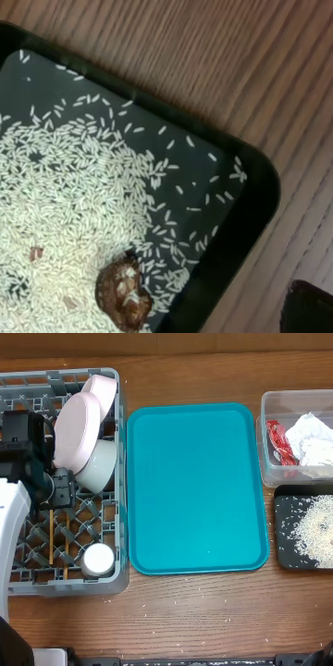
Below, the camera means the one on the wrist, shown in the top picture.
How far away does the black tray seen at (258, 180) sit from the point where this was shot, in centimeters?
It's 24.2cm away.
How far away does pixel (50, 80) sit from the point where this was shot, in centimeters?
It's 24.4cm away.
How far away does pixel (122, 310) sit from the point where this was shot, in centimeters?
It's 24.9cm away.
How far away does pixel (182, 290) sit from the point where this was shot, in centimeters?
It's 26.1cm away.
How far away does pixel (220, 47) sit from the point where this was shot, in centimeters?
It's 23.9cm away.
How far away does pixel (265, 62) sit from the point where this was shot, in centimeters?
It's 23.9cm away.
